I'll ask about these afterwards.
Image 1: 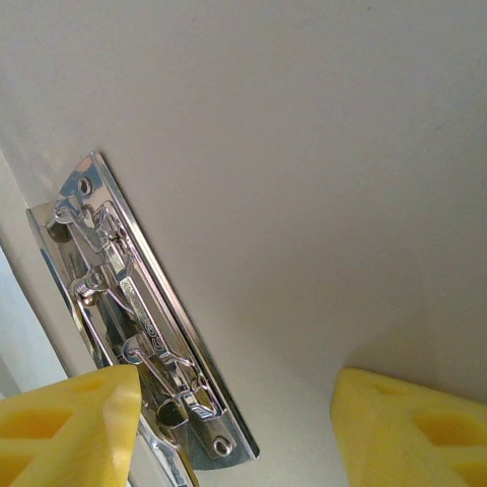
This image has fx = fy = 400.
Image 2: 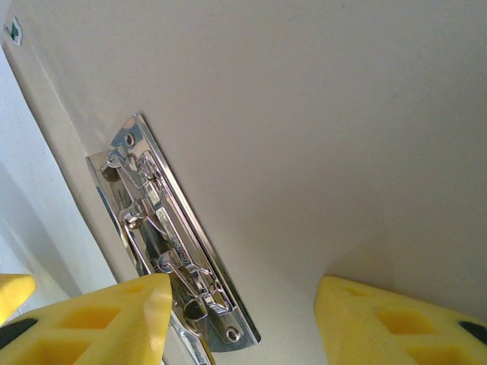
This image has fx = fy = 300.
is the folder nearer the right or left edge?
right
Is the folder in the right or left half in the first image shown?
right
